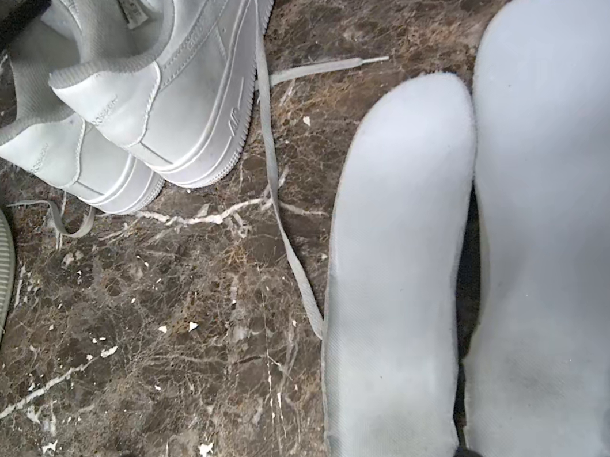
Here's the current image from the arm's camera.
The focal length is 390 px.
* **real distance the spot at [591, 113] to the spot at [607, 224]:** 5.1 centimeters
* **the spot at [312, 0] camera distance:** 31.4 centimeters
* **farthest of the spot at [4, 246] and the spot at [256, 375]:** the spot at [4, 246]
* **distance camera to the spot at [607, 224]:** 17.4 centimeters
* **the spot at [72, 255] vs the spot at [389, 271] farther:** the spot at [72, 255]
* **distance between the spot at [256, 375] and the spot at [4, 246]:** 31.0 centimeters
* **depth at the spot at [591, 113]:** 19.0 centimeters
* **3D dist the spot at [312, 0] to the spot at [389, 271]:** 21.5 centimeters
